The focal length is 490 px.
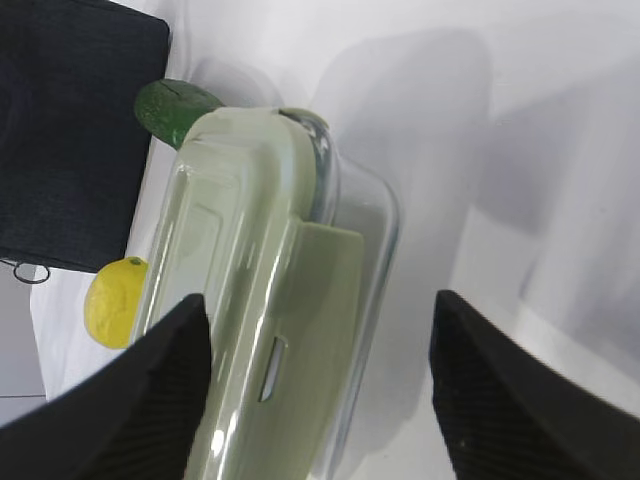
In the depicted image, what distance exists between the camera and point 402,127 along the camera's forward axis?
7.65 inches

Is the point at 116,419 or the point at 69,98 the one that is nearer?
the point at 116,419

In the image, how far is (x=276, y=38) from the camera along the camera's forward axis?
29.3 centimetres

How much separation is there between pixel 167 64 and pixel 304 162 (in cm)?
35.6

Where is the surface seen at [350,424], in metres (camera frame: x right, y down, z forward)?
(0.011, 0.077, 0.189)

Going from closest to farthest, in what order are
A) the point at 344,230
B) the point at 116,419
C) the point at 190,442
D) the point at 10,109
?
1. the point at 116,419
2. the point at 190,442
3. the point at 344,230
4. the point at 10,109

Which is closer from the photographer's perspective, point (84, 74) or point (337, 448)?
point (337, 448)

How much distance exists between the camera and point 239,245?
14.7 centimetres

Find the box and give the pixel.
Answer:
(271,301)

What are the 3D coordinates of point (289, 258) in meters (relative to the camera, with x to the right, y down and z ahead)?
(-0.009, 0.010, 0.138)

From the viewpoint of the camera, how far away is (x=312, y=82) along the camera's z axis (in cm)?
25.2

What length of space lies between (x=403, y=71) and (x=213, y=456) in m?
0.155

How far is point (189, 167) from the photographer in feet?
0.618

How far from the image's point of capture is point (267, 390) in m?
0.142

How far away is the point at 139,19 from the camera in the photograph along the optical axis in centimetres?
42.8

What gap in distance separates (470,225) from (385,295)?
0.044m

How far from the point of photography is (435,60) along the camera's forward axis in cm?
18.7
